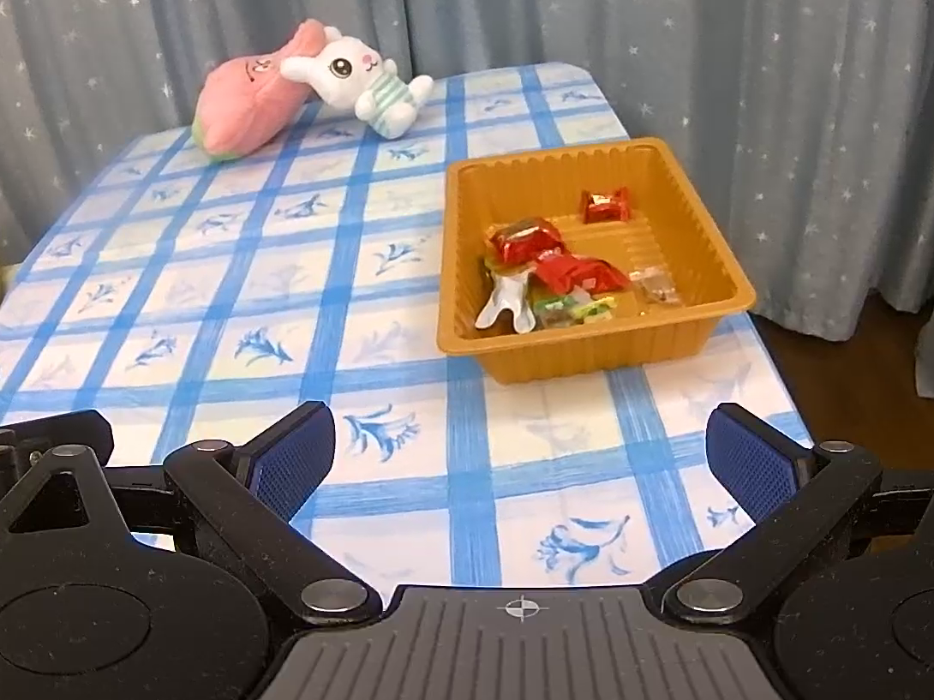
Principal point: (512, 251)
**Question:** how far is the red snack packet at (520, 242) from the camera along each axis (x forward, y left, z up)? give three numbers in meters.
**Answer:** (0.565, -0.001, 0.014)

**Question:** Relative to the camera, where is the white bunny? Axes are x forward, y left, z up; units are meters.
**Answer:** (0.775, 0.216, 0.231)

